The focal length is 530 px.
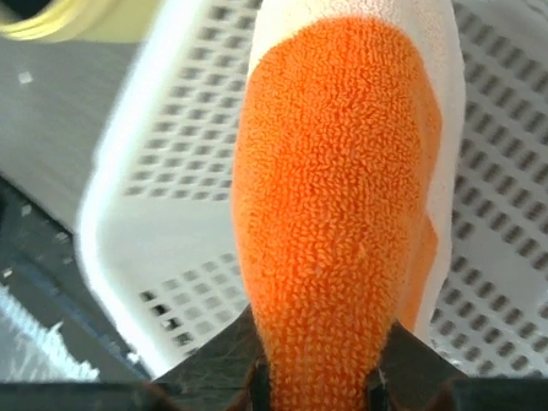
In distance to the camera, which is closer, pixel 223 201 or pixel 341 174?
pixel 341 174

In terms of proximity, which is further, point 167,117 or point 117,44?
point 117,44

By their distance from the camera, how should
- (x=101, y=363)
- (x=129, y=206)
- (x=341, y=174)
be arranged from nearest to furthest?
1. (x=341, y=174)
2. (x=129, y=206)
3. (x=101, y=363)

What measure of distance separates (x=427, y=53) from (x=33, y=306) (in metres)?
0.502

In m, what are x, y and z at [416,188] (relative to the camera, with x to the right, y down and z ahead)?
(0.030, -0.004, 0.107)

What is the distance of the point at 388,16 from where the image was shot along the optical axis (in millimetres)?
122

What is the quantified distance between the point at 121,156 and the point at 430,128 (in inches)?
7.28

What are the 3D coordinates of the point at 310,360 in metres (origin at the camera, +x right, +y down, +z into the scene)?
(0.006, 0.025, 0.085)

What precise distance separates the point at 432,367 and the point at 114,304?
0.760ft

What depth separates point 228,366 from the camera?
0.085 meters

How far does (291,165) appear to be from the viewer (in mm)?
104

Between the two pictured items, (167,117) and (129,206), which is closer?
(167,117)

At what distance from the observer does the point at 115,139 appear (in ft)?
0.869

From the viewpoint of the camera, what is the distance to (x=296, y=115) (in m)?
0.110

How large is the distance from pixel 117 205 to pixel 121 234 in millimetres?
18

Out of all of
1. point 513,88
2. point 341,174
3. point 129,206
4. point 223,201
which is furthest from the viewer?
point 223,201

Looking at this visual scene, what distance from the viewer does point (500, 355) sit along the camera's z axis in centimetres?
26.6

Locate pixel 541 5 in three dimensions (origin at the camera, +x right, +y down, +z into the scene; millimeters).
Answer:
(112, -84, 213)

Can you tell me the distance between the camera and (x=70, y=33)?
0.277 metres

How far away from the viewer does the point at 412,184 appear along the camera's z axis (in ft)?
0.348

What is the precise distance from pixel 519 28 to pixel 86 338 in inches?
16.68

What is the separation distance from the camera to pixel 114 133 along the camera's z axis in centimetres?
26.5
